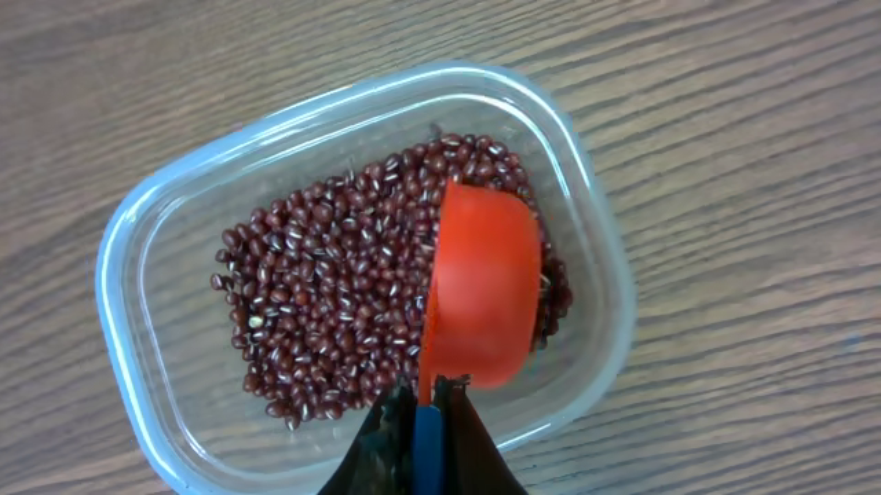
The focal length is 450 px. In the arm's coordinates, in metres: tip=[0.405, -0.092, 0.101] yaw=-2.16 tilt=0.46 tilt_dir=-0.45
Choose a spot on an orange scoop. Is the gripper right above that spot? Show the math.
Orange scoop: at (487, 249)
Where the gripper would land: (454, 329)
Gap right in the image: about 0.012 m
Gap up in the image: about 0.034 m
Image right, in the arm's axes = (cos(yaw), sin(yaw)) = (cos(-2.16), sin(-2.16)) = (-0.556, -0.831)
Image up, in the arm's axes = (-sin(yaw), cos(yaw)) = (0.831, -0.556)
Move = gap right * image right + gap up * image up = 0.012 * (-0.556, -0.831) + 0.034 * (0.831, -0.556) = (0.022, -0.029) m
New position = tip + move = (0.405, -0.092) + (0.022, -0.029) = (0.427, -0.121) m
Distance to move = sqrt(0.022^2 + (-0.029)^2) = 0.036 m
Lined up (within 0.02 m)? 0.036 >= 0.02, so no
